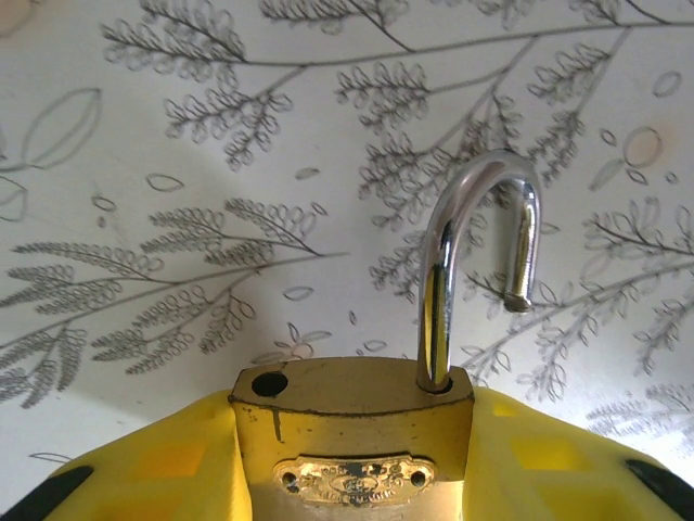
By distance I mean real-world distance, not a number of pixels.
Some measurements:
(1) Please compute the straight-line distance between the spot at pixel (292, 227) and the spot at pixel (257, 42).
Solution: 1.5 inches.
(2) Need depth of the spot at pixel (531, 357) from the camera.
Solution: 4.4 inches.
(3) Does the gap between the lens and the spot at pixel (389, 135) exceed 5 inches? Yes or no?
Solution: No.
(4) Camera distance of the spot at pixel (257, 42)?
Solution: 3.2 inches.
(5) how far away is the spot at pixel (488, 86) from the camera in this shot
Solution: 3.5 inches.
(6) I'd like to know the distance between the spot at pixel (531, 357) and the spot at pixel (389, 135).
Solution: 2.7 inches.
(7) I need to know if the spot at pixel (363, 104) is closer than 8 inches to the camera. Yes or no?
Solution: Yes.
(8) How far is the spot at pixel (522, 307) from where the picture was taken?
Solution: 4.2 inches.
